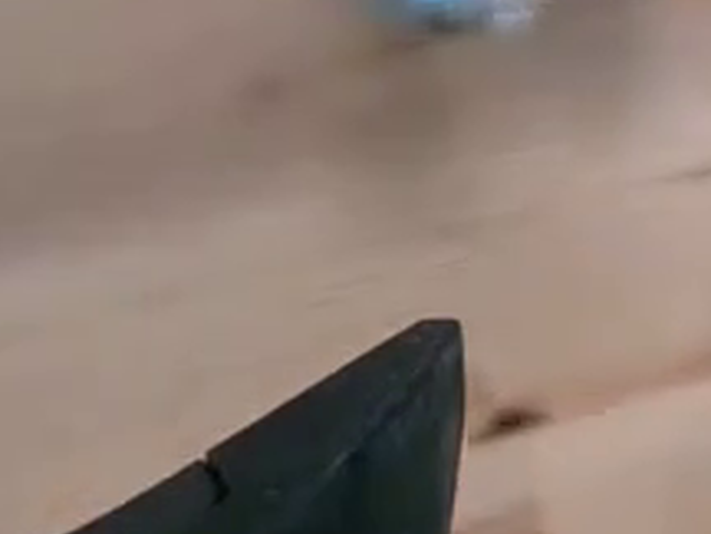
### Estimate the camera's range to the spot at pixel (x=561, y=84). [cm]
16.7 cm

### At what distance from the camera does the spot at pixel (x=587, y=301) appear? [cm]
17.6 cm

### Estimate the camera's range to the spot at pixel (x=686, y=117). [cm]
17.2 cm

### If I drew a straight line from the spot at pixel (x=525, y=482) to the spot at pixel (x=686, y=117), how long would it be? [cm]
6.7 cm

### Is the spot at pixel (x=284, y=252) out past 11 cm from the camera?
yes

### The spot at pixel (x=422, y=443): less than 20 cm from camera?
yes

